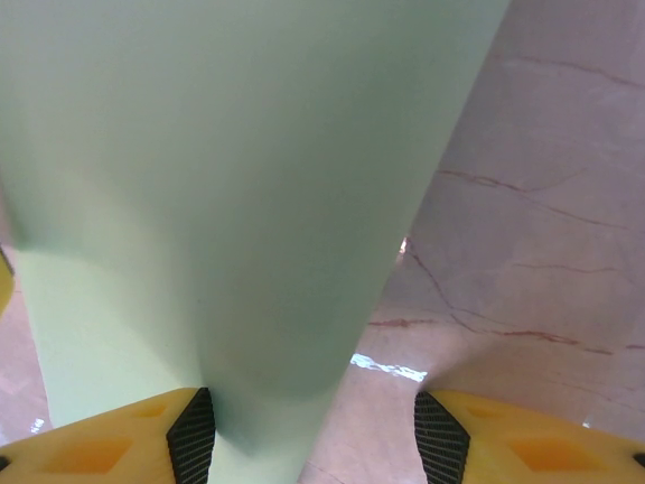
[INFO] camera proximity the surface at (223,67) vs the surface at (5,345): The surface at (223,67)
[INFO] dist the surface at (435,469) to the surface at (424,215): 5.1 centimetres
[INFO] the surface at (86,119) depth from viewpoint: 8.2 centimetres
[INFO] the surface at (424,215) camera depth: 7.0 centimetres
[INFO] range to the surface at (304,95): 6.6 centimetres
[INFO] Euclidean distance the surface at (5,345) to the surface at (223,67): 13.0 centimetres
